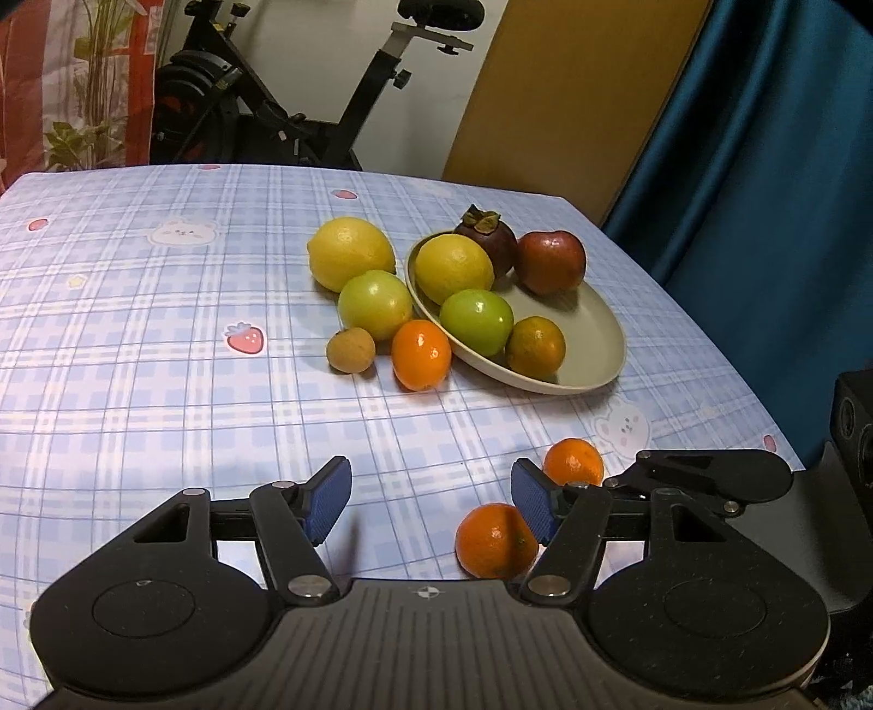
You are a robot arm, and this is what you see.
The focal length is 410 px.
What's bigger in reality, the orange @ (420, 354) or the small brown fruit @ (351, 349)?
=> the orange
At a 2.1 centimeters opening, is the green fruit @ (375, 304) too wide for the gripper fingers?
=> yep
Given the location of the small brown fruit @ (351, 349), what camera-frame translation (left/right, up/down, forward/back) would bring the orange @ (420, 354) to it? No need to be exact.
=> 4 centimeters left; 0 centimeters up; 0 centimeters back
